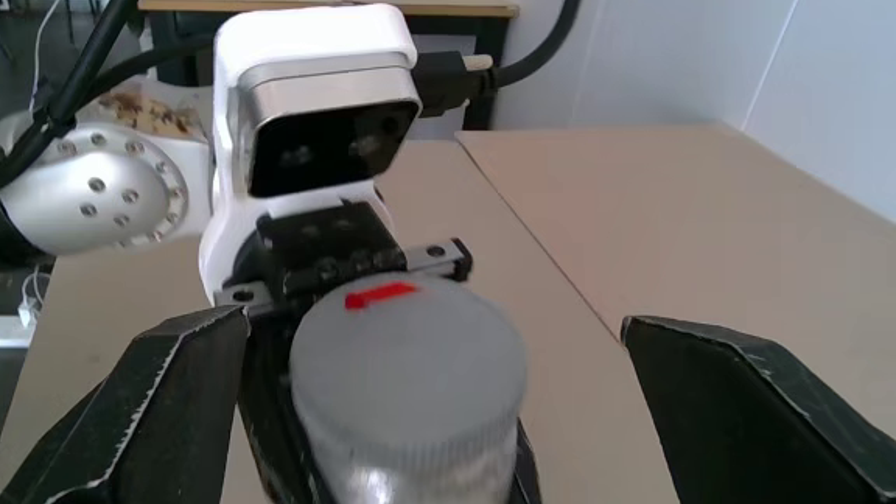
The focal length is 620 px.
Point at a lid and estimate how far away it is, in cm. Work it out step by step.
Position in the image: (406, 364)
Edge pixels: (291, 371), (525, 371)
Size in the image = 525 - 291 = 234 px
True size: about 4.6 cm
Distance from the camera = focal length * true size / size in the image = 620 * 4.6 / 234 = 12.2 cm
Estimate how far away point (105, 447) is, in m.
0.060
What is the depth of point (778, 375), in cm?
7.0
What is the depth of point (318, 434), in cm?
11.5
